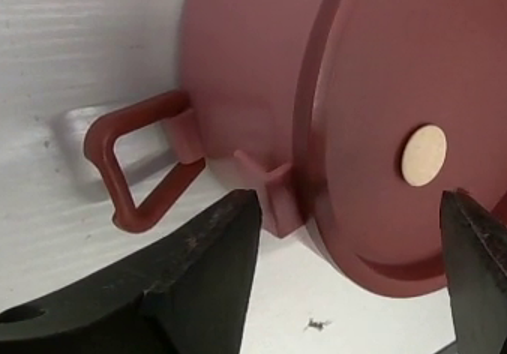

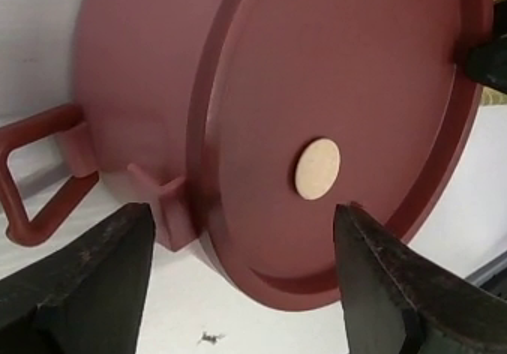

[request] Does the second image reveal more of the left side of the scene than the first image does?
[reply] no
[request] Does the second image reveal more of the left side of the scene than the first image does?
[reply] no
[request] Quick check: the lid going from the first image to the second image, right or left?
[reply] left
